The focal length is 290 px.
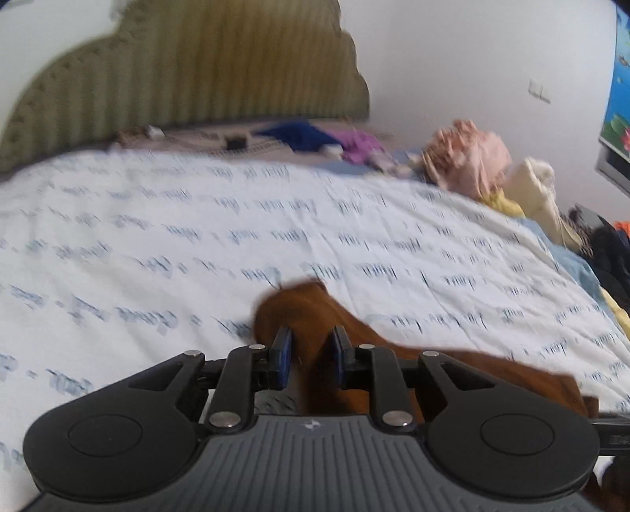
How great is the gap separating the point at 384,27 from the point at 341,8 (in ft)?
1.891

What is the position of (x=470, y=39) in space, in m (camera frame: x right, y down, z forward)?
(1.078, -1.480, 1.327)

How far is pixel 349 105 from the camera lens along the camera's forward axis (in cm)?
168.8

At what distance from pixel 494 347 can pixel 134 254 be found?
14.30 inches

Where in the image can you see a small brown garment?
(299, 311)

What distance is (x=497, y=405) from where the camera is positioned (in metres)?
0.057

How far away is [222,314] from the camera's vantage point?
22.0cm

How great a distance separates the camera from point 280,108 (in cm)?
122.7

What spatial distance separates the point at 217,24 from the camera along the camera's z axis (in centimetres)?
72.7

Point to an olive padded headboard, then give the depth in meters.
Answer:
(189,75), 0.782 meters

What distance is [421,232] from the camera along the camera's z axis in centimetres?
41.4

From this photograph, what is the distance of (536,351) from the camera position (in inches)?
9.64

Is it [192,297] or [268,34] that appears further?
[268,34]

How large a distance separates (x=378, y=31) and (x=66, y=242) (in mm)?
2129

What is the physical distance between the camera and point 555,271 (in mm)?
389

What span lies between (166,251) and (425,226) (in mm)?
365

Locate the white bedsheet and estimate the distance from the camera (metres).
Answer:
(197, 244), 0.282 metres

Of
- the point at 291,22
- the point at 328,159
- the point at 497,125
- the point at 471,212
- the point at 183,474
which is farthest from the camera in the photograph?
the point at 497,125

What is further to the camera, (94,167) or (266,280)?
(94,167)

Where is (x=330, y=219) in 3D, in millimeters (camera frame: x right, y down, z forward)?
(26, -53, 374)
